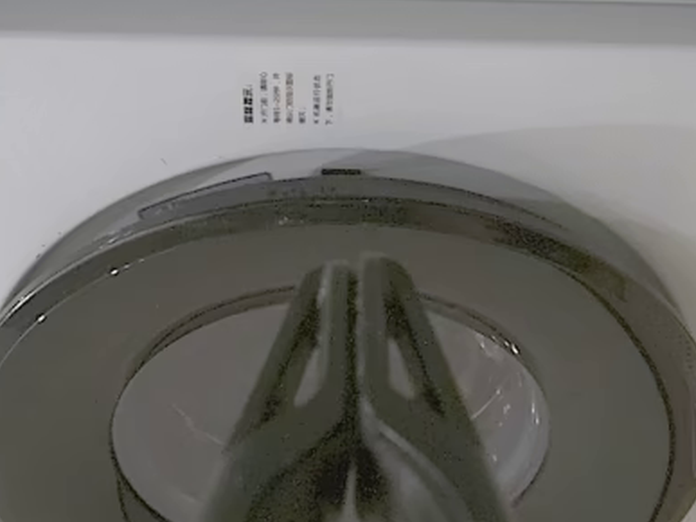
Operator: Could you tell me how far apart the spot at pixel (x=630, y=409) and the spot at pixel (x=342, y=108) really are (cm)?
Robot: Around 26.9 cm.
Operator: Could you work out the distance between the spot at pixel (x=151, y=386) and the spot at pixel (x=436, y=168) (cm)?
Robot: Straight line: 24.4 cm.
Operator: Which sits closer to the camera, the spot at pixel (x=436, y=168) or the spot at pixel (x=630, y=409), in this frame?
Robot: I'd say the spot at pixel (x=436, y=168).
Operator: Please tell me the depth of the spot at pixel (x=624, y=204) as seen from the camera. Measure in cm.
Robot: About 48.2 cm.
